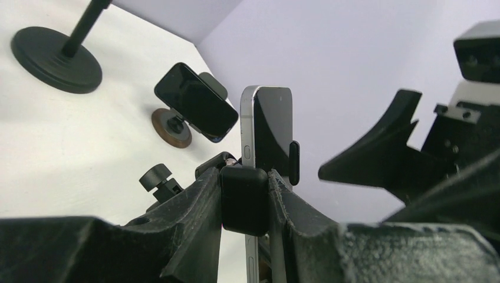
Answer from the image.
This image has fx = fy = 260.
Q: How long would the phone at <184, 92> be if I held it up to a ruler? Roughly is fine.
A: 15 cm
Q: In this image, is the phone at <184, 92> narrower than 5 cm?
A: no
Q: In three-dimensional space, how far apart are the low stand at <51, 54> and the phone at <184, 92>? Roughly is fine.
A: 19 cm
